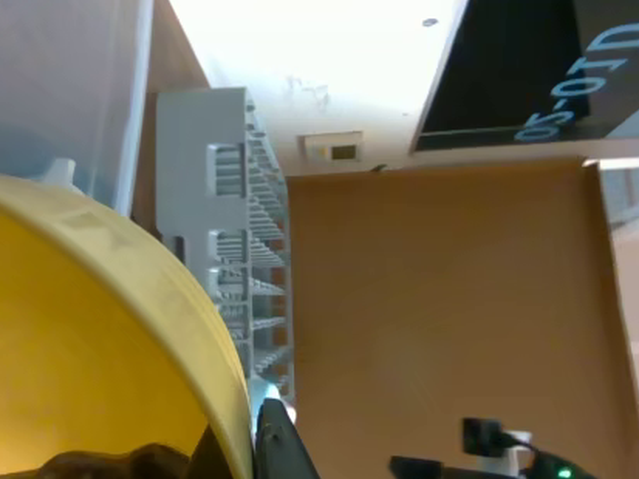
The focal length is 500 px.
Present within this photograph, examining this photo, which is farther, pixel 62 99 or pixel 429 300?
pixel 429 300

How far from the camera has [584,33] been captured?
2.514 ft

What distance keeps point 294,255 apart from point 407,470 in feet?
2.01

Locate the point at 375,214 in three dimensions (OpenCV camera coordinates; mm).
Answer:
(118, -56, 1139)

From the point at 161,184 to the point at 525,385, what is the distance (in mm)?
850

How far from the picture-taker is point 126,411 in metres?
0.12

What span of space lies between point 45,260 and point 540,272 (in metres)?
1.11

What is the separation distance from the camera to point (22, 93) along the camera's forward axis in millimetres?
298

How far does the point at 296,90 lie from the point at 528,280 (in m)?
0.62

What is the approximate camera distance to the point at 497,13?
708 millimetres

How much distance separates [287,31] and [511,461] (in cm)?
61.0

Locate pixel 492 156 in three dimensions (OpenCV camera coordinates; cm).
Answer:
(36.3, -17.6, 112.7)

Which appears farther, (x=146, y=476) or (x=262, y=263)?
(x=262, y=263)

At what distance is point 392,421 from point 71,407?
1.01 metres

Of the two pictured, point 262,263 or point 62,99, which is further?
point 262,263

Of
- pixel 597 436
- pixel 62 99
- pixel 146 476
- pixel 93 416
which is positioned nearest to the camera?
pixel 146 476

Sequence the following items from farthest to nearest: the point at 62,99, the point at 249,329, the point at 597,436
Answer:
the point at 597,436 → the point at 249,329 → the point at 62,99

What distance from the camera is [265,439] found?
0.243 ft

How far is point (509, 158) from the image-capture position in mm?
1136

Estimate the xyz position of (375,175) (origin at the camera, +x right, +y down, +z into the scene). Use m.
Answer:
(0.120, -0.143, 1.156)

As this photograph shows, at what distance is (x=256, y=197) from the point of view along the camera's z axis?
834 mm

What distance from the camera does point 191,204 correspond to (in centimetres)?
52.9

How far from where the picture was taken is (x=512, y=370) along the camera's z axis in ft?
3.46
